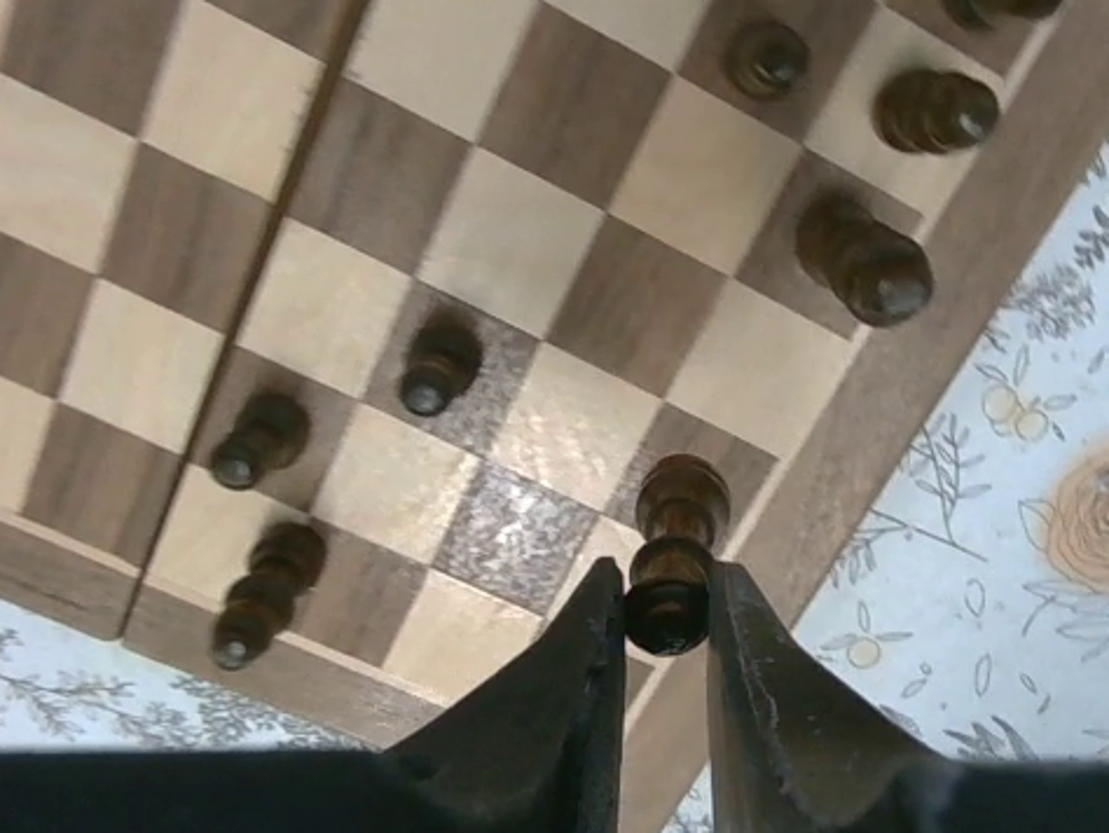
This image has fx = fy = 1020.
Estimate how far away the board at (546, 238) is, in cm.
21.6
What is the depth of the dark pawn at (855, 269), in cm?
16.6
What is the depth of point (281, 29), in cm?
19.6
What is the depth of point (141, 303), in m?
0.214
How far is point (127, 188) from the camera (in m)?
0.206
